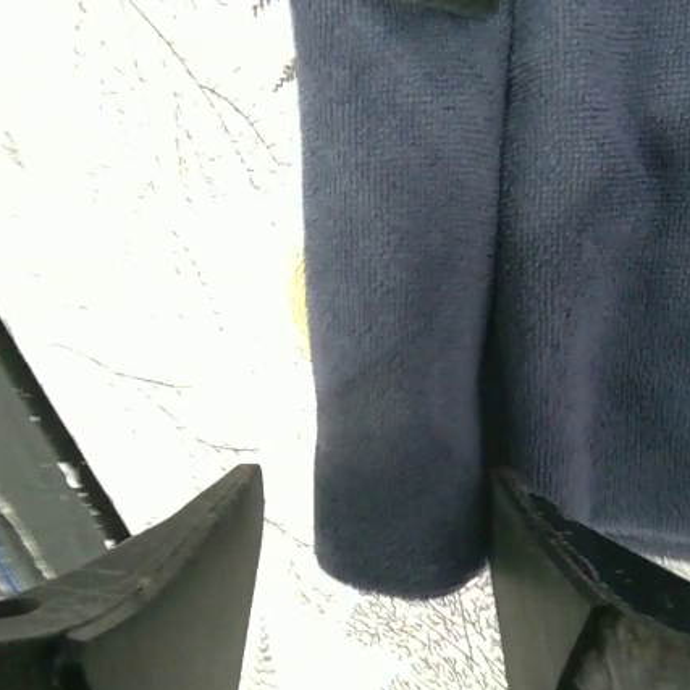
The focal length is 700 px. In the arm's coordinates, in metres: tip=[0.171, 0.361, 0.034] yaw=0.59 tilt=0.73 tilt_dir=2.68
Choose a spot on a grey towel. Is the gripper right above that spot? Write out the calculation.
Grey towel: at (681, 210)
Spot straight below the gripper: (372, 477)
Offset right in the picture ≈ 0.055 m
Offset up in the picture ≈ 0.055 m
Picture right, in the arm's axes = (cos(yaw), sin(yaw)) = (cos(0.59), sin(0.59)) = (0.831, 0.556)
Picture up, in the arm's axes = (-sin(yaw), cos(yaw)) = (-0.556, 0.831)
Move = offset right * picture right + offset up * picture up = 0.055 * (0.831, 0.556) + 0.055 * (-0.556, 0.831) = (0.015, 0.076) m
Target = tip + move = (0.171, 0.361) + (0.015, 0.076) = (0.186, 0.437) m
Length of the move = sqrt(0.015^2 + 0.076^2) = 0.077 m
Lined up (within 0.02 m)? 0.077 >= 0.02, so no
